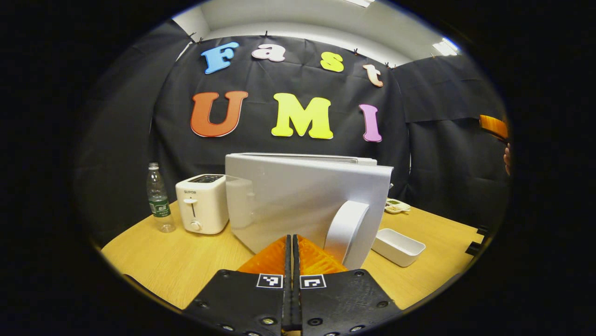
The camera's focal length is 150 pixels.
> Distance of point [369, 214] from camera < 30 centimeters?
Yes
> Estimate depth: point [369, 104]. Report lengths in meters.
0.813 meters
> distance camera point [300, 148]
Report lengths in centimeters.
74.7 centimeters
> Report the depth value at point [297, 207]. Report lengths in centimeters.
16.6 centimeters
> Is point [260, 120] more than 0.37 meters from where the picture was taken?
Yes
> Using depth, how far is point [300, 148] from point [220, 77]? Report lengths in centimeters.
66.7 centimeters
